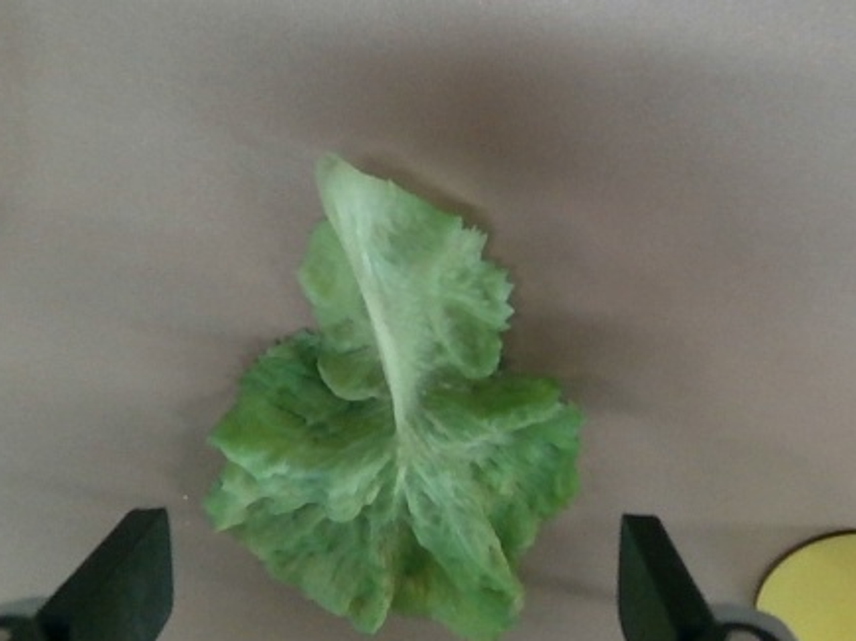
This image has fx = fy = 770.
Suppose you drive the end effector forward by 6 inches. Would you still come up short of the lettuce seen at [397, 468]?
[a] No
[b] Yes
a
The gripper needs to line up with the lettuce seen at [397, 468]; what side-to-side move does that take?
0.2 inches left
